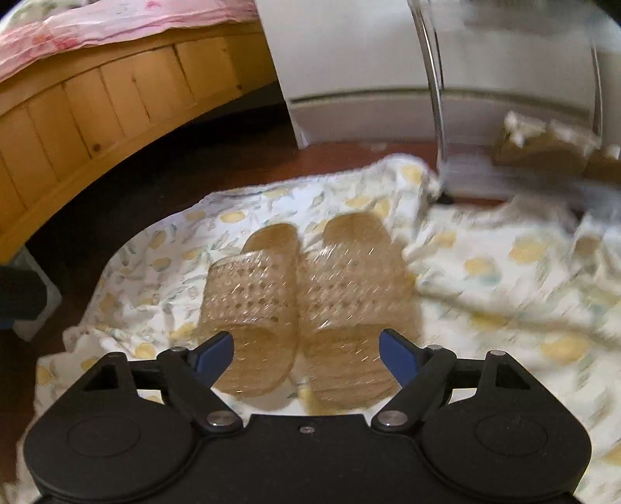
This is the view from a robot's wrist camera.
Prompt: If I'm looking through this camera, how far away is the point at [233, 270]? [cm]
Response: 26.7

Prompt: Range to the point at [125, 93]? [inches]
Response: 14.6

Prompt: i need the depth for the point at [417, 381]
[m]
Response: 0.072

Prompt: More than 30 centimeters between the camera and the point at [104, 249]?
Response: Yes.

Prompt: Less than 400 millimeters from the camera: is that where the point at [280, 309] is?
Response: Yes.

